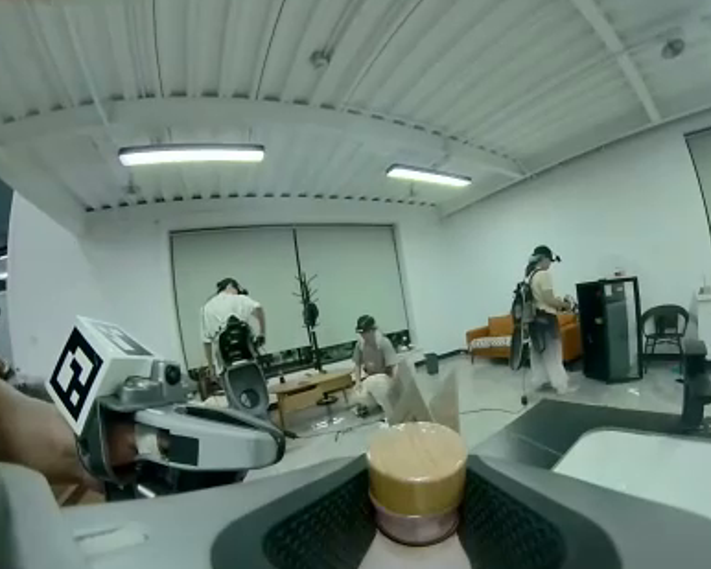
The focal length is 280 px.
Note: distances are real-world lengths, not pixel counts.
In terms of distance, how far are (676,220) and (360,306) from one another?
4.43 meters

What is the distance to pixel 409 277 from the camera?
188.44 inches

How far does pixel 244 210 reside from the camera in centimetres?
396.2

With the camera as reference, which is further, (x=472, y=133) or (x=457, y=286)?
(x=457, y=286)

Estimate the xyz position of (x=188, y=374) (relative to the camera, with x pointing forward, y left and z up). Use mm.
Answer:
(3479, 2247, -1110)

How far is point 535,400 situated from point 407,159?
3130 mm

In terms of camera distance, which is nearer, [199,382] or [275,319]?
[199,382]

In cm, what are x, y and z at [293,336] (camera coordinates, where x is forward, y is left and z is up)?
(407.8, 90.7, -73.1)

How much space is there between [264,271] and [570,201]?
431.5cm

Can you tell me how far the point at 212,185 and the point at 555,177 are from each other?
4405mm

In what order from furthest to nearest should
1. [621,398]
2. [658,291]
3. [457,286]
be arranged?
[457,286], [658,291], [621,398]

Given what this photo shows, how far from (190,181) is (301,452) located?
311.5cm

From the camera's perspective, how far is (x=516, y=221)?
3.75 meters

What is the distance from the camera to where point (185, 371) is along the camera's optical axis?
11.334 ft

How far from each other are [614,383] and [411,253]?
3.70 m

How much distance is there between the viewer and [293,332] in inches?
161.23

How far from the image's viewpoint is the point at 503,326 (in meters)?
3.68

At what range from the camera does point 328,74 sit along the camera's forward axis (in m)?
1.92

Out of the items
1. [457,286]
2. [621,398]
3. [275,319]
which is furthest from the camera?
[457,286]

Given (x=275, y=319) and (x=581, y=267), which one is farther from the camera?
(x=275, y=319)

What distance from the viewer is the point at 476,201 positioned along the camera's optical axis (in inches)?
174.45

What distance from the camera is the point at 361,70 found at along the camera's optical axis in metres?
1.88

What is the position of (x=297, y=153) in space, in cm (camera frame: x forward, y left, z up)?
(302.1, 66.2, 141.4)
